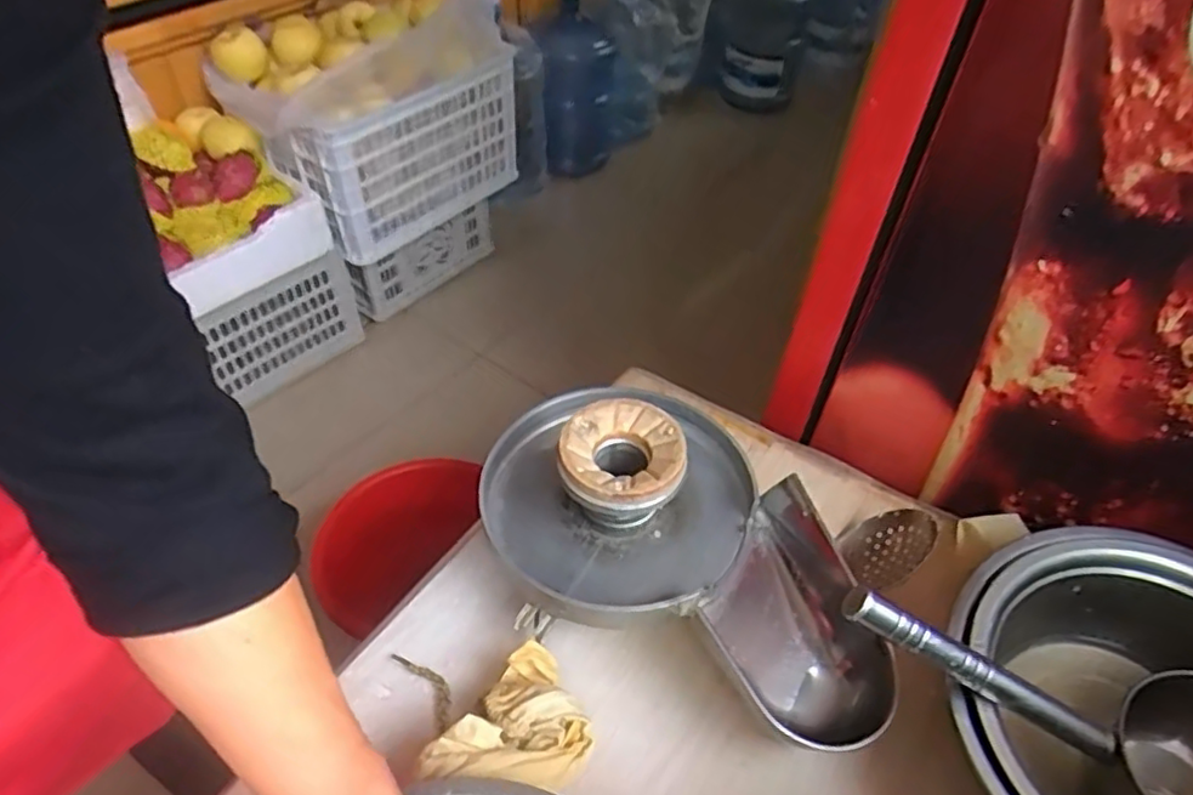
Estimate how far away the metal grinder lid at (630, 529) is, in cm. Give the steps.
Edge pixels: (477, 498), (756, 498)
Physical span ≈ 24.4 cm
Span in the image = 756 - 477 = 279 px
Focal length ≈ 730 px
Depth = focal length · physical span / span in the image = 730 · 24.4 / 279 = 63.8 cm
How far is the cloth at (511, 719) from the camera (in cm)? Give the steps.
Edge pixels: (542, 644), (419, 777)
Physical span ≈ 13.9 cm
Span in the image = √((542 - 419)² + (777 - 644)²) = 181 px
Depth = focal length · physical span / span in the image = 730 · 13.9 / 181 = 56.1 cm
